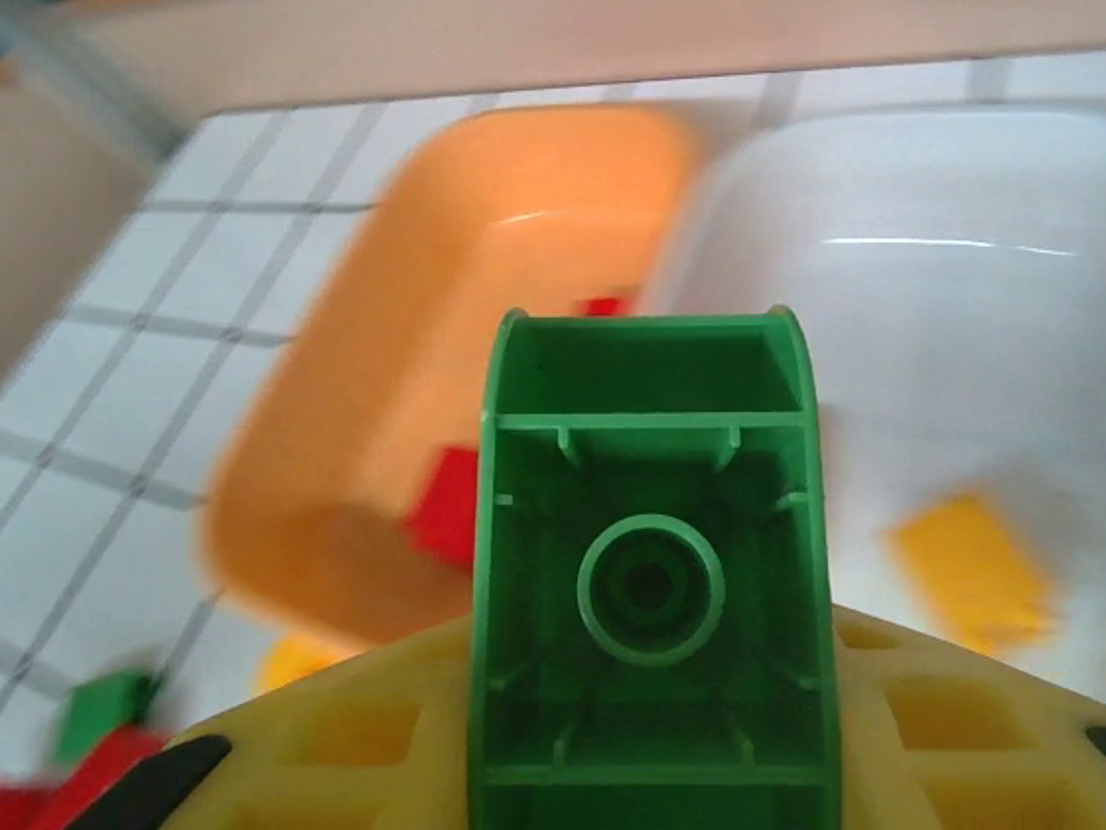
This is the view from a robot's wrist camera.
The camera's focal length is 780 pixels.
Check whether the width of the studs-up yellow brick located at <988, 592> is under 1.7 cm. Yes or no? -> no
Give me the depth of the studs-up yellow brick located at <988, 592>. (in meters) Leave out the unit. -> 0.217
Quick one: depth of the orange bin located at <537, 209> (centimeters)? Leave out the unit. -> 40.6
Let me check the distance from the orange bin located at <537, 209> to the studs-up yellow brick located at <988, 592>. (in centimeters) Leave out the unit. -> 28.0
